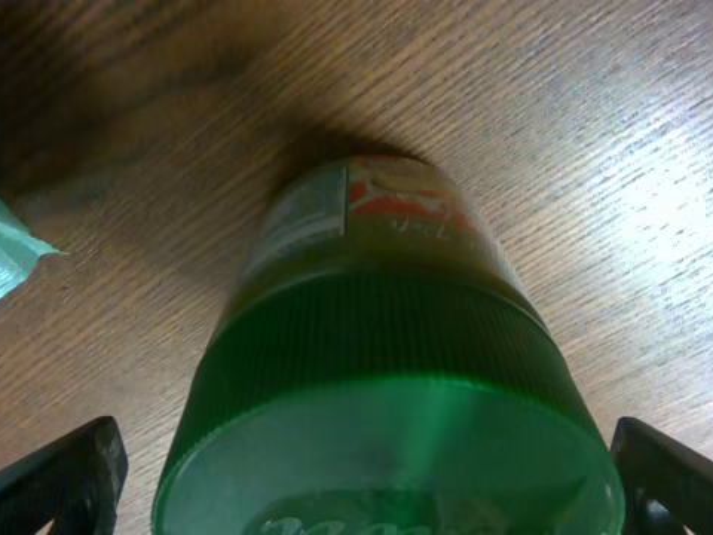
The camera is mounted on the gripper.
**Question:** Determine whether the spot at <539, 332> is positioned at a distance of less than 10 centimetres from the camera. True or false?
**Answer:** true

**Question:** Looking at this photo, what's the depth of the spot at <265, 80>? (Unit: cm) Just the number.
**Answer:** 11.6

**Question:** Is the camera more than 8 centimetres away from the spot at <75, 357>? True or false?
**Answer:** true

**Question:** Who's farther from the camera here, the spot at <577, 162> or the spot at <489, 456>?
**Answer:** spot at <577, 162>

